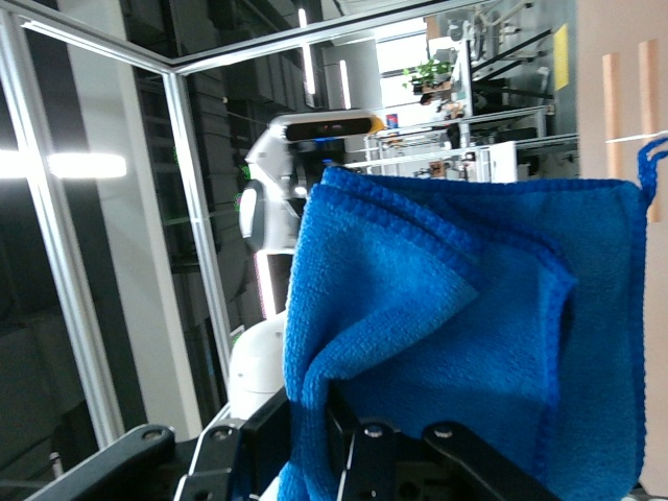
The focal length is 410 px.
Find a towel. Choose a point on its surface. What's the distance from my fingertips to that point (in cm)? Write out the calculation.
Where the fingertips would meet: pixel (309, 399), depth ≈ 16.4 cm
Towel: pixel (470, 344), depth ≈ 13.2 cm
Ahead = object depth - fingertip depth = 13.2 - 16.4 = -3.2 cm
Right of the fingertips ≈ 5.5 cm
Down from the fingertips ≈ -2.9 cm
Straight-line distance = √(ahead² + right² + down²) = √((-3.2)² + 5.5² + (-2.9)²) = 7.0 cm
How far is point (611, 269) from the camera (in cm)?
13.9
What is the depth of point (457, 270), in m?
0.123
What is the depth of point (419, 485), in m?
0.097
